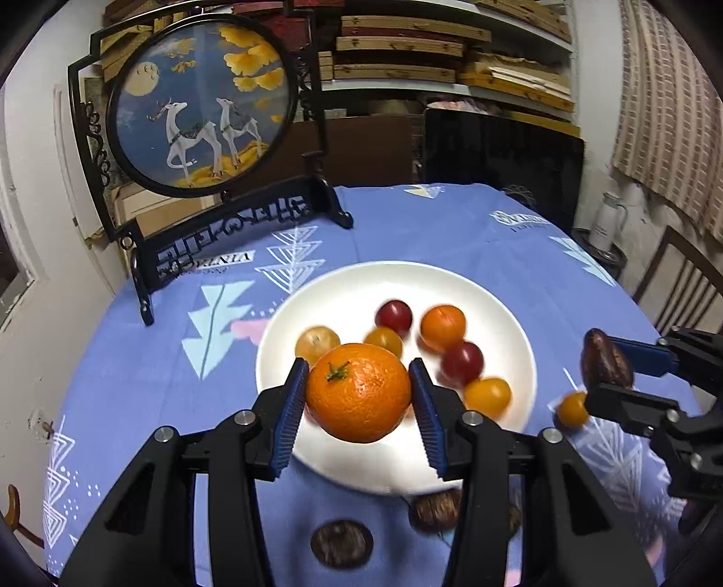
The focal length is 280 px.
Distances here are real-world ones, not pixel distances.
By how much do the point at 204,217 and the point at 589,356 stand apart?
1.573ft

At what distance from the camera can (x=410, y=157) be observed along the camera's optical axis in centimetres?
109.2

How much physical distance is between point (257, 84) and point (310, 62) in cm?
10.3

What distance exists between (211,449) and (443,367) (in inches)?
7.92

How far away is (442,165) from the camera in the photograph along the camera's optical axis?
1057 mm

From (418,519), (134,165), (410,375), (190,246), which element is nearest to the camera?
(410,375)

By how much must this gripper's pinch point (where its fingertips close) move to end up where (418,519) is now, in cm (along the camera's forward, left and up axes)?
(0.9, -4.1, -11.6)

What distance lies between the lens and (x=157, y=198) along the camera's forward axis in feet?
3.185

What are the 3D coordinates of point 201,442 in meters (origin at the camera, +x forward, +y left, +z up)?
(0.067, 0.048, -0.045)

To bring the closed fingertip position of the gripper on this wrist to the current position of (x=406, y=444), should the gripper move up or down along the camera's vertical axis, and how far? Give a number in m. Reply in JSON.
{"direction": "down", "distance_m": 0.083}

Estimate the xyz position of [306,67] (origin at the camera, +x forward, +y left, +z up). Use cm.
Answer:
(34.1, 8.6, 38.5)

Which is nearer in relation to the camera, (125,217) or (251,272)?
(251,272)

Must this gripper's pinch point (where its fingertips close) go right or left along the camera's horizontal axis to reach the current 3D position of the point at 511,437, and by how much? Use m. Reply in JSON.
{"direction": "right", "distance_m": 0.048}

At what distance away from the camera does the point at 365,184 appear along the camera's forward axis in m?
1.150

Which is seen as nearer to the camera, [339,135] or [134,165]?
[134,165]

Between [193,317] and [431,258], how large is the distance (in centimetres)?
34.8

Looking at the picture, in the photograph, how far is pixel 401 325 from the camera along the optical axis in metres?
0.259

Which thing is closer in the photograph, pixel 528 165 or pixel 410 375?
pixel 410 375

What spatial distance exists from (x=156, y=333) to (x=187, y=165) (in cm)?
24.7

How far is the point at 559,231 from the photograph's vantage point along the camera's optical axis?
1.496 feet

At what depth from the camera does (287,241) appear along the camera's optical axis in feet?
1.519

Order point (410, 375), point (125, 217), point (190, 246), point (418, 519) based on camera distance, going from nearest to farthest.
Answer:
point (410, 375)
point (418, 519)
point (190, 246)
point (125, 217)

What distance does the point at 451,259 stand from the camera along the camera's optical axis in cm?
39.5

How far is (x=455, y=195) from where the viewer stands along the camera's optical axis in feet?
1.940

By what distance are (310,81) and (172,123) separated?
0.240 m

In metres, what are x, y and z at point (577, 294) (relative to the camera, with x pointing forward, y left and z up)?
(0.315, -0.323, 0.003)

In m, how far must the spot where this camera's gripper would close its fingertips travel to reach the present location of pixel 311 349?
0.112
